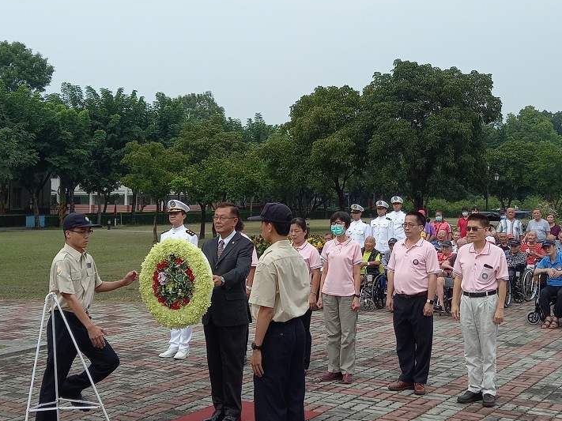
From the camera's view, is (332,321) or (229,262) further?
(332,321)

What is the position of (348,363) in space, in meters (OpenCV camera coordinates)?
(0.82, 1.86, 9.21)

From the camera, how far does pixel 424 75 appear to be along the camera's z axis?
3562cm

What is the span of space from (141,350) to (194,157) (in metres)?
47.8

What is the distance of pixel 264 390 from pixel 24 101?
57160 mm

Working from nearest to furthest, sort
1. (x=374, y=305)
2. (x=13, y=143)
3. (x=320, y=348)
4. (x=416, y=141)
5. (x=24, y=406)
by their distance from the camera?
(x=24, y=406)
(x=320, y=348)
(x=374, y=305)
(x=416, y=141)
(x=13, y=143)

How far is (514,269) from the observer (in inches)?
646

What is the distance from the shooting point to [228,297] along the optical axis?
7.28 metres

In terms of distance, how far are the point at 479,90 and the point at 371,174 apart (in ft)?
21.7

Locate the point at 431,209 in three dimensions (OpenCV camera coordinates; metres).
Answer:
(9.92, -0.05, 49.15)

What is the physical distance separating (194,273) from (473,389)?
3.48 m

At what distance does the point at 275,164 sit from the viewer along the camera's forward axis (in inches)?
1792

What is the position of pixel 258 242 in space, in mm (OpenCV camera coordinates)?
(-568, 818, 19735)

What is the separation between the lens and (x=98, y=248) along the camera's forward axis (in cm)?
3531

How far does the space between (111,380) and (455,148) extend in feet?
91.2

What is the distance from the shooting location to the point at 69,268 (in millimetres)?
6664

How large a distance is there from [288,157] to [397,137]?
10.5 m

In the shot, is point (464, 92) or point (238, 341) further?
point (464, 92)

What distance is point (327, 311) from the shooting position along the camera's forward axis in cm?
935

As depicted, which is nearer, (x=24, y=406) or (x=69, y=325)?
(x=69, y=325)

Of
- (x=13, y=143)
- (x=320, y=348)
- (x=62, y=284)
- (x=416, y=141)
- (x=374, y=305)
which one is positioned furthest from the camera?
(x=13, y=143)

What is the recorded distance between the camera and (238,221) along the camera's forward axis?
7.71 meters

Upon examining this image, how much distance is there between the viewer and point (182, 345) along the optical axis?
1070 cm
